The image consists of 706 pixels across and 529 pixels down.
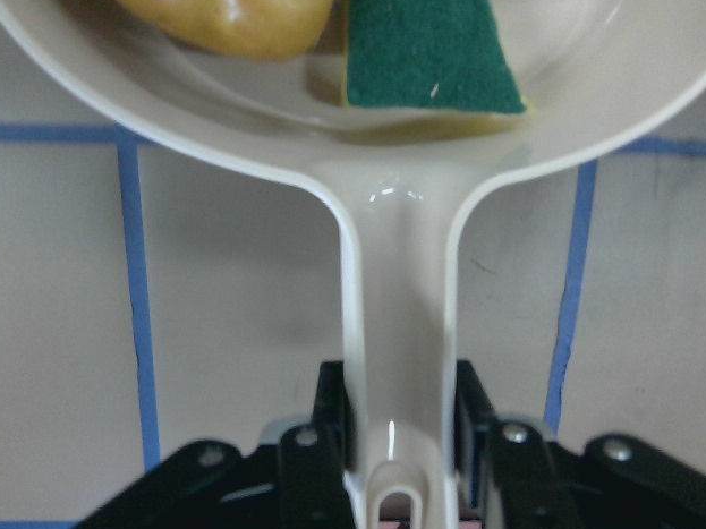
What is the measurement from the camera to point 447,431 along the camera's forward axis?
0.452 ft

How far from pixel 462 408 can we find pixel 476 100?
0.102 meters

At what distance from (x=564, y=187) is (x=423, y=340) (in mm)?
167

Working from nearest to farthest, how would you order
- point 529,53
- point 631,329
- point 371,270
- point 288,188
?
point 371,270 < point 529,53 < point 288,188 < point 631,329

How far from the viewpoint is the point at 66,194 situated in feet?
0.859

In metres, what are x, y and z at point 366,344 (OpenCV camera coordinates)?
(0.004, 0.021, 0.139)

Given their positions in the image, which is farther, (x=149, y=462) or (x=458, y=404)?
(x=149, y=462)

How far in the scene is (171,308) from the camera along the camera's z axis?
0.278 meters

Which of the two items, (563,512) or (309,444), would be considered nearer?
(563,512)

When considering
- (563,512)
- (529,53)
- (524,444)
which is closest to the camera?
(563,512)

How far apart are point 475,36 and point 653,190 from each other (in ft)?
0.498

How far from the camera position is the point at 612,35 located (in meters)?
0.172

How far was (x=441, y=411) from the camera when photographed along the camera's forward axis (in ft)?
0.452

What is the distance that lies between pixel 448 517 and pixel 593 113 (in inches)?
4.74

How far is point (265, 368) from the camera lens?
0.942 ft

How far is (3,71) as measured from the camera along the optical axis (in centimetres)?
24.7

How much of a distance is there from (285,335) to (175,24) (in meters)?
0.166

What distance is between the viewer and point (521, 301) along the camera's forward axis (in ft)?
0.926

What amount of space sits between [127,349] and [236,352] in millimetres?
58

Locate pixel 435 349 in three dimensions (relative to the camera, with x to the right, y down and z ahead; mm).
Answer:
(22, 22, 138)

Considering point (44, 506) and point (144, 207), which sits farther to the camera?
point (44, 506)

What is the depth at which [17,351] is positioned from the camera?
282 mm

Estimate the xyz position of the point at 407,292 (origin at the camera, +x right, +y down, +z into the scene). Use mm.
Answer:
(14, 7, 139)
